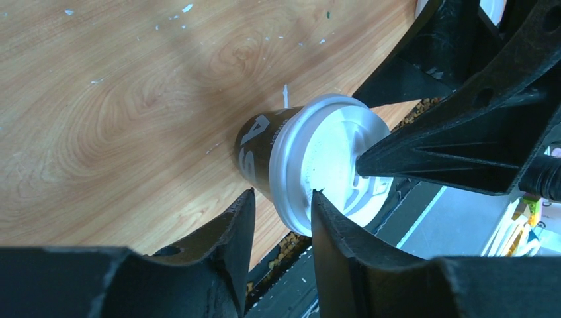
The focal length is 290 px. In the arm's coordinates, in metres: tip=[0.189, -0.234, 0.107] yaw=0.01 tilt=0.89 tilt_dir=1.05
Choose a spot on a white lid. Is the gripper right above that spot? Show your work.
White lid: at (333, 129)
Going straight down, the gripper lands at: (280, 194)
Gap right in the picture ≈ 0.030 m
Gap up in the picture ≈ 0.034 m
Picture right, in the arm's axes = (cos(yaw), sin(yaw)) = (cos(0.01), sin(0.01)) = (1.000, 0.010)
Picture up, in the arm's axes = (-sin(yaw), cos(yaw)) = (-0.010, 1.000)
Move = gap right × picture right + gap up × picture up = 0.030 × (1.000, 0.010) + 0.034 × (-0.010, 1.000) = (0.030, 0.034) m
Goal = tip + move = (0.189, -0.234) + (0.030, 0.034) = (0.219, -0.200) m
Distance to move = √(0.030² + 0.034²) = 0.045 m
Lined up (within 0.02 m)? 0.045 ≥ 0.02, so no
